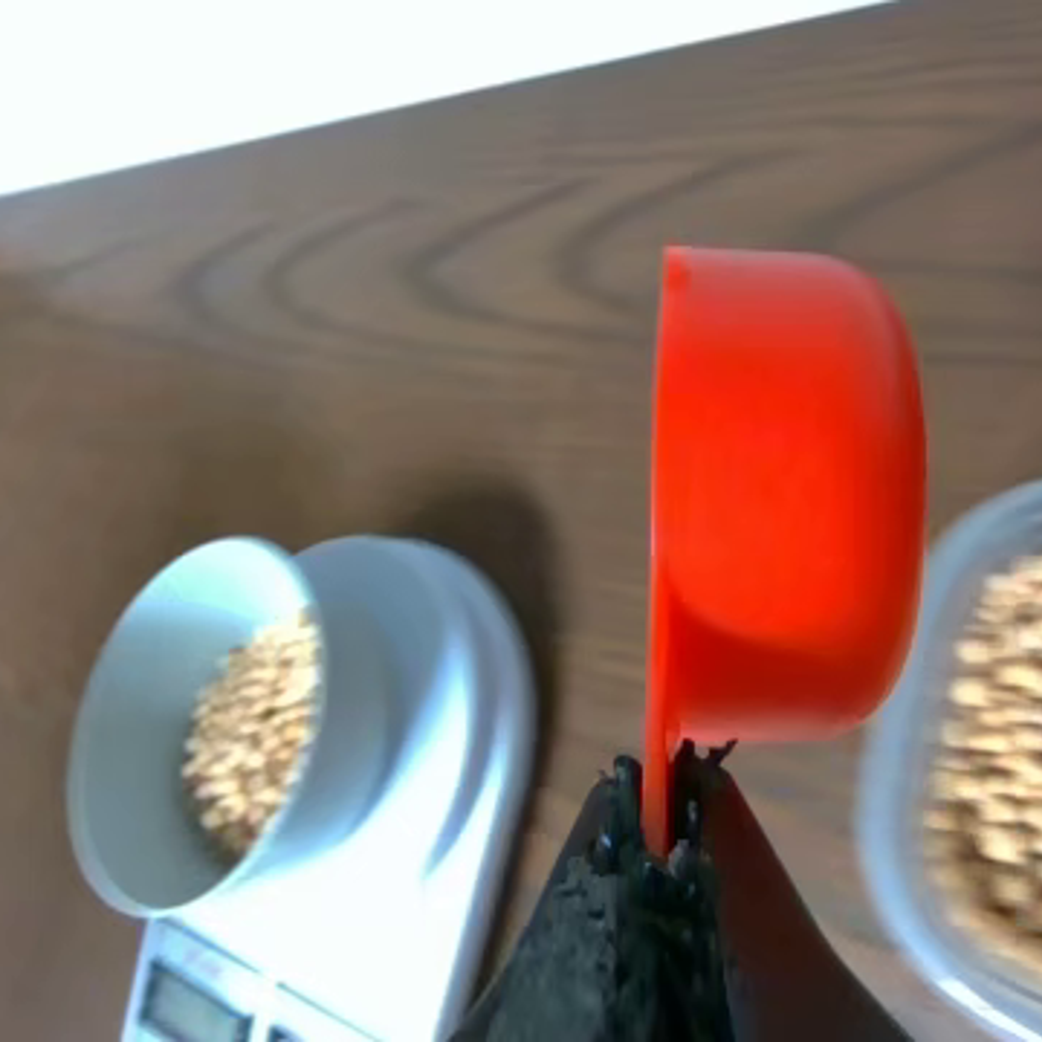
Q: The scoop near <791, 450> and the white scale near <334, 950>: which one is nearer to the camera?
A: the scoop
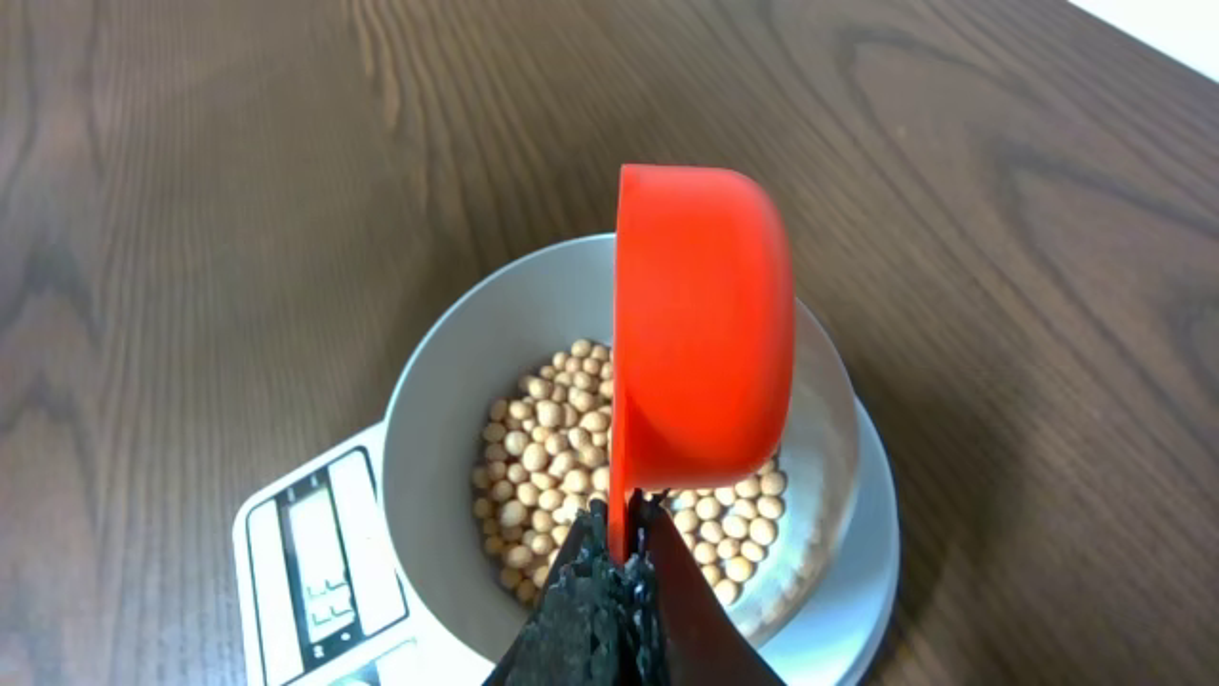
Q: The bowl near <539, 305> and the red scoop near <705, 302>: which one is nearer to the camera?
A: the red scoop
